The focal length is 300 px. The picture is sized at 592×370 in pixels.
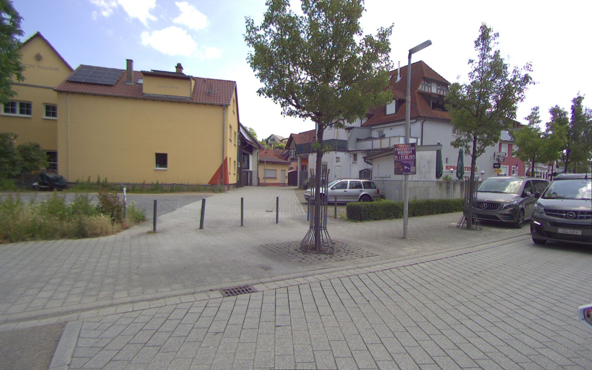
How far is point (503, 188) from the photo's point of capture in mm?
13999

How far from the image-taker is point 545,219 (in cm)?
830

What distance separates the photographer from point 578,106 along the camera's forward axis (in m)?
18.7

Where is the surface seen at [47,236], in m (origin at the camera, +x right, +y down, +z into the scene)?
(-6.25, 1.17, 7.57)

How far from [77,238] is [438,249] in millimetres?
8755

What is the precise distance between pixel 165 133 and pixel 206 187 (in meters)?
5.07

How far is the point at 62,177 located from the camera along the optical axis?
65.9 ft

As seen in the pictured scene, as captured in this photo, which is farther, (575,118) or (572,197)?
(575,118)

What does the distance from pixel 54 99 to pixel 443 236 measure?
102 feet

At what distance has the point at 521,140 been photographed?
14.8 meters

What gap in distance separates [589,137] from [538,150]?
6.82 metres

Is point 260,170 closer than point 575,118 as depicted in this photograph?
No

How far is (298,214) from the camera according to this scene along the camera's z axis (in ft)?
41.4

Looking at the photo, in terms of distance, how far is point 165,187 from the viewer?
73.7ft

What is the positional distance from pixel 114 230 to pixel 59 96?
61.4 feet

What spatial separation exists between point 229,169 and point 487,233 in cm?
2145

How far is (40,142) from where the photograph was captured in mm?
25184

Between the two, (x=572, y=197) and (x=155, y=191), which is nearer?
(x=572, y=197)

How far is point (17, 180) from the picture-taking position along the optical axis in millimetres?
20047

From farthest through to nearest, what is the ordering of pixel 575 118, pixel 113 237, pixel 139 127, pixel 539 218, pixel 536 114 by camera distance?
1. pixel 139 127
2. pixel 575 118
3. pixel 536 114
4. pixel 539 218
5. pixel 113 237

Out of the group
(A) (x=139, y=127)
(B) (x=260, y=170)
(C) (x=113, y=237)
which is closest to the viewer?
(C) (x=113, y=237)

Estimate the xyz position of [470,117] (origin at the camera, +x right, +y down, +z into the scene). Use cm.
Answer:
(642, -251, 1136)

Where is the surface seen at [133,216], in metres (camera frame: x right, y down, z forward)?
(-5.47, 0.92, 10.07)
